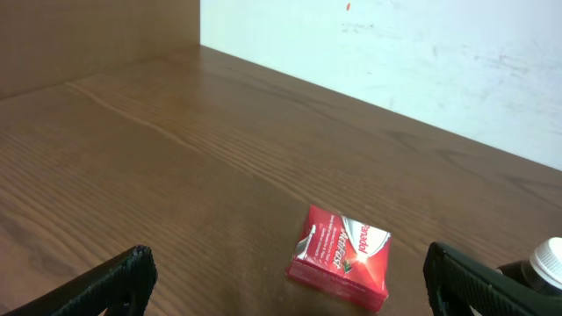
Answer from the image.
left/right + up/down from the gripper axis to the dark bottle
17.4 cm to the right, 8.2 cm down

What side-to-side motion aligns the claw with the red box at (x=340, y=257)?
5.0 cm to the right

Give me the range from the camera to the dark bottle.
19.2 cm

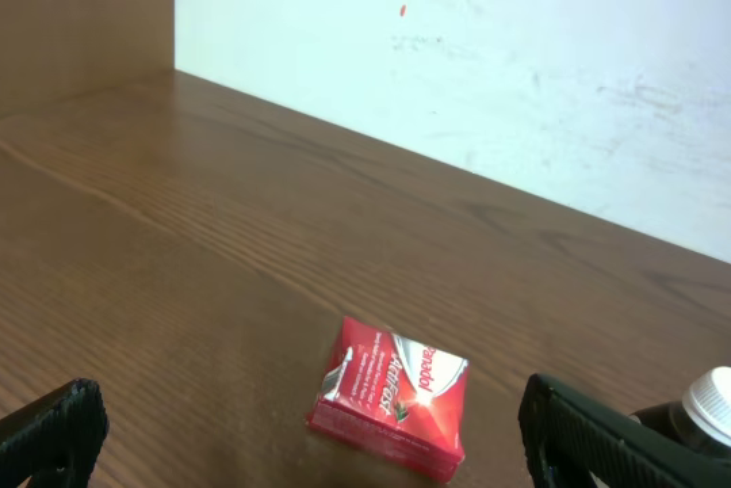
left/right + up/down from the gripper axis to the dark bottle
17.5 cm to the right, 8.4 cm down

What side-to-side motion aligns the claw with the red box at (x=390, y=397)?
5.0 cm to the right

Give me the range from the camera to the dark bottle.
19.5 cm

